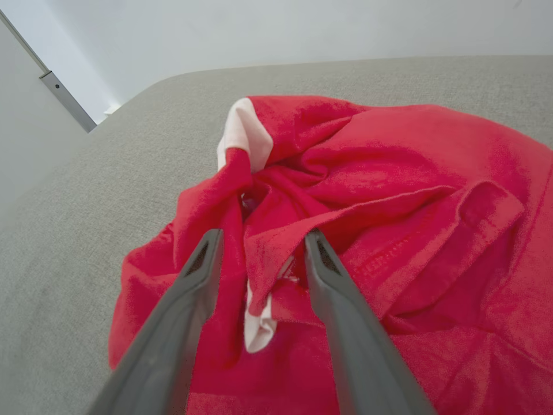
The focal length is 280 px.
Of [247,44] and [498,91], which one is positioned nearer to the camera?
[498,91]

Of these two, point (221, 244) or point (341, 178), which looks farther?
point (341, 178)

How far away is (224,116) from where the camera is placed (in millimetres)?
318

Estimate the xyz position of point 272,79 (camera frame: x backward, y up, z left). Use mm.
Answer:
(-363, 159, 6)

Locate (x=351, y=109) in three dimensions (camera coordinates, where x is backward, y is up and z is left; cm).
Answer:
(-18.3, 6.1, -4.7)

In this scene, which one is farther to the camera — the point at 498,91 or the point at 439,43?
the point at 439,43

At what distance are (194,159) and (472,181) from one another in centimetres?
22.7

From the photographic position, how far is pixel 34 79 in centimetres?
86.4

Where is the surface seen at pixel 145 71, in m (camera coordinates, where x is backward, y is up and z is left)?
(-0.829, 0.389, 0.377)

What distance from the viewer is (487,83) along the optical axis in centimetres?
23.4

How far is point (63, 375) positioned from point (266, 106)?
22.2cm

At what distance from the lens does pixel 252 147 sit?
15.5 cm

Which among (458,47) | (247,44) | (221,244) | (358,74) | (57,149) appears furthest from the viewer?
(57,149)

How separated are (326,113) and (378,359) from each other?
0.150 metres

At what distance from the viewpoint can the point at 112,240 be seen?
24.0 centimetres

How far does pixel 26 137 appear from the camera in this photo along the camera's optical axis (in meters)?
0.865

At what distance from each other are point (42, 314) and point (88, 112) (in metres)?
1.040

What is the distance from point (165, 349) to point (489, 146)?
157 mm

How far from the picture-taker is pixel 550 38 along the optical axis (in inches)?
14.15

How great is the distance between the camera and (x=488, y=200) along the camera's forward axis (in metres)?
0.116

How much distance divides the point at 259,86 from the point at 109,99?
0.933 meters

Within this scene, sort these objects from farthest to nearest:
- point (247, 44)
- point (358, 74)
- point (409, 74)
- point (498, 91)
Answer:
point (247, 44) > point (358, 74) > point (409, 74) > point (498, 91)

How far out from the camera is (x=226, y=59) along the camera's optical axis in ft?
2.134
